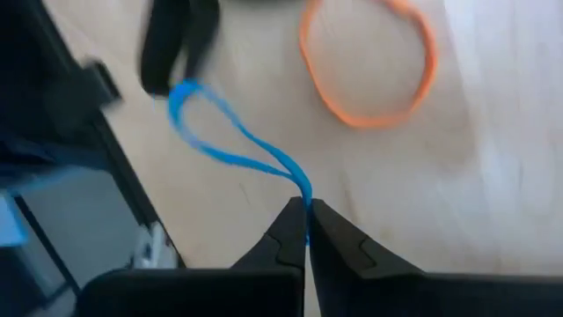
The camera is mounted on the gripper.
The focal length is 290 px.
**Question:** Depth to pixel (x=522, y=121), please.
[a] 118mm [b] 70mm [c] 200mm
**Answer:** [a] 118mm

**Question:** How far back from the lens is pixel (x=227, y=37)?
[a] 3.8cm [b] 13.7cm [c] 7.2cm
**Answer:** [b] 13.7cm

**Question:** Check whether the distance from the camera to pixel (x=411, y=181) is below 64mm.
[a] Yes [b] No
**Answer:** [b] No

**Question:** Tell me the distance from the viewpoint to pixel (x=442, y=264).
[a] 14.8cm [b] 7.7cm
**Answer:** [a] 14.8cm

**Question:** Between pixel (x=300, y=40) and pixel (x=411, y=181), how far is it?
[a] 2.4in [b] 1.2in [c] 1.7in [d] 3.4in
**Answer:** [d] 3.4in

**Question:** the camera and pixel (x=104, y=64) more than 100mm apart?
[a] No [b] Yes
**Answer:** [b] Yes

